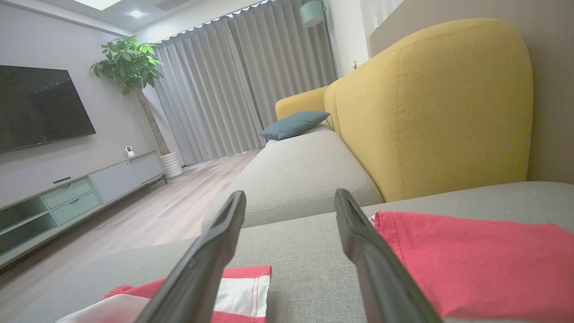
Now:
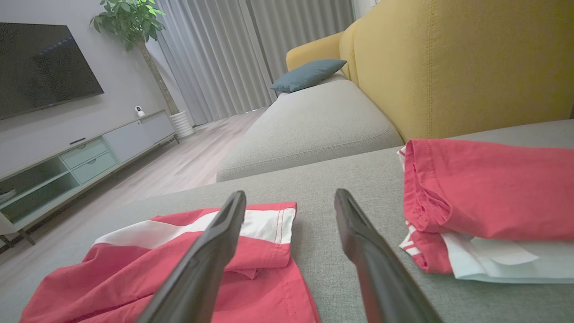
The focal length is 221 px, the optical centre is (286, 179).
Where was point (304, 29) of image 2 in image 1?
[292, 82]
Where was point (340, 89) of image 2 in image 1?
[323, 141]
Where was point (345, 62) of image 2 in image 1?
[329, 114]
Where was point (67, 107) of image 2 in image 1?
[56, 146]
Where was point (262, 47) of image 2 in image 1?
[253, 96]
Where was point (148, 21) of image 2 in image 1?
[147, 69]
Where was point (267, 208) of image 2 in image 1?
[244, 275]
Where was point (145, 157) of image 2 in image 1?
[131, 197]
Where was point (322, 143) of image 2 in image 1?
[305, 196]
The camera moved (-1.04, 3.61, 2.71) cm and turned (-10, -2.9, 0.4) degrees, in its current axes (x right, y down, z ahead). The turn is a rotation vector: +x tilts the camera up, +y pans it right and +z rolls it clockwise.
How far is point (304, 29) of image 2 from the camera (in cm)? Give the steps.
Same point in image 1: (292, 82)
Lens distortion: small
Without the rotation = (292, 82) rotated by (10, 2.9, -0.4) degrees = (304, 31)
Shift in y = 31 - 29 = 2 px, too small to triangulate
Estimated depth ≈ 320.4 cm
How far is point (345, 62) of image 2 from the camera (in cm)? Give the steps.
Same point in image 1: (329, 114)
Lens distortion: small
Without the rotation = (329, 114) rotated by (10, 2.9, -0.4) degrees = (344, 68)
Shift in y = 68 - 62 = 6 px, too small to triangulate
Estimated depth ≈ 159.8 cm
